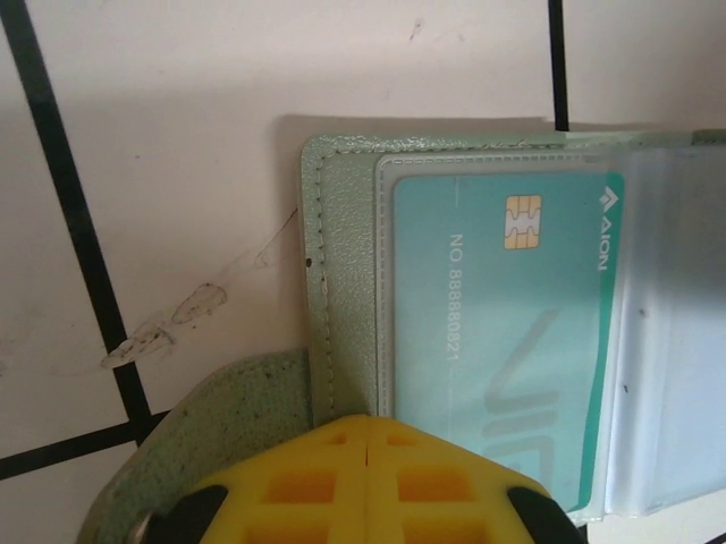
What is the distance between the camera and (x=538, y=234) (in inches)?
3.68

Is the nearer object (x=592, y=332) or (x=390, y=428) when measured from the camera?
(x=390, y=428)

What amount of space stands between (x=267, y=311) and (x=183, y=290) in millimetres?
16

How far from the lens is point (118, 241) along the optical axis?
7.6 centimetres

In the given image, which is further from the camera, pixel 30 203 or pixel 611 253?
pixel 611 253

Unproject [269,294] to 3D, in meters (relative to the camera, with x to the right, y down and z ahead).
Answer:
(-0.018, 0.004, 0.086)

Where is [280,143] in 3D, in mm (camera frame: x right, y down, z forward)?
(-15, -24, 82)

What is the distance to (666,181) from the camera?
0.103m

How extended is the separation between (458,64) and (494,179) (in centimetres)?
2.5

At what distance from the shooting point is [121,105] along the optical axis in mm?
73

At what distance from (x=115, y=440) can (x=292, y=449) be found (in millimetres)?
34

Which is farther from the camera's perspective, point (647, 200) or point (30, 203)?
point (647, 200)

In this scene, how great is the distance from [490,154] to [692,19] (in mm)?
68

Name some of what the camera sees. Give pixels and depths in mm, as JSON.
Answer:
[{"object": "teal card", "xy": [499, 341], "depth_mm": 96}]

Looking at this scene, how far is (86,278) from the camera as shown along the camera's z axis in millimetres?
76

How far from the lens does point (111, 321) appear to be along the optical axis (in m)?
0.078

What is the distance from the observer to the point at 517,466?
10.6cm

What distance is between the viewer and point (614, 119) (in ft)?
0.343
